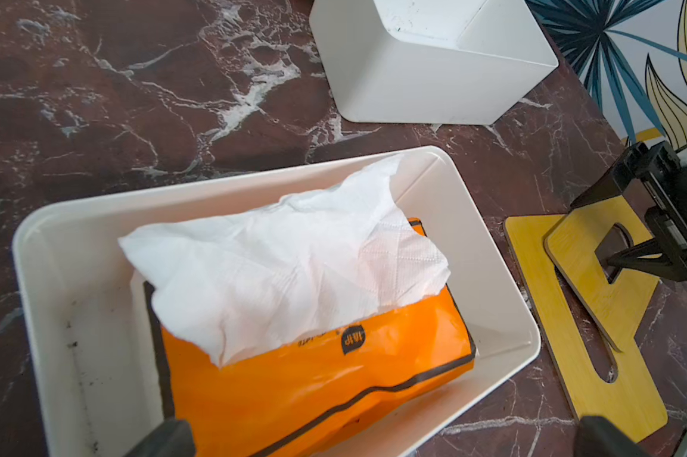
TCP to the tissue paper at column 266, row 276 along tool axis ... 7 cm.
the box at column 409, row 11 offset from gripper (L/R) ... 3 cm to the right.
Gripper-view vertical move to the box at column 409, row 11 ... Up.
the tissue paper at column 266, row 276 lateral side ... Left.
